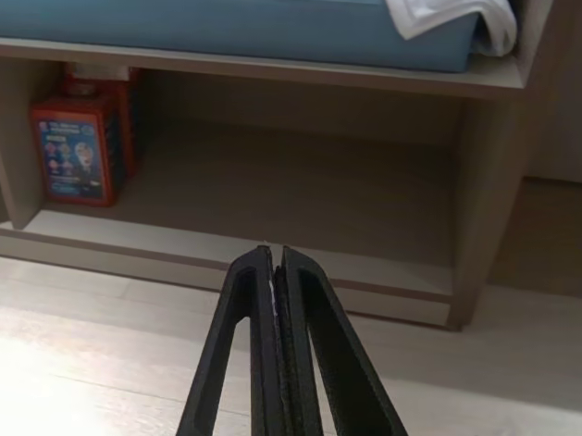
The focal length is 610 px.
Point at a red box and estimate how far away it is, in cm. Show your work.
Location: (73, 120)
Opposite edges: (71, 97), (91, 204)
Apparent span = √((91 - 71)² + (204 - 97)²) = 109 px
Physical span ≈ 20.1 cm
Distance from the camera = focal length × physical span / apparent span = 610 × 20.1 / 109 = 112.5 cm
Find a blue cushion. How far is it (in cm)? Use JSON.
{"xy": [258, 5], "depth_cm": 79.1}
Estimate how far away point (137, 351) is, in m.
1.01
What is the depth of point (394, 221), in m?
1.13
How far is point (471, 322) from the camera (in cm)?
104.7
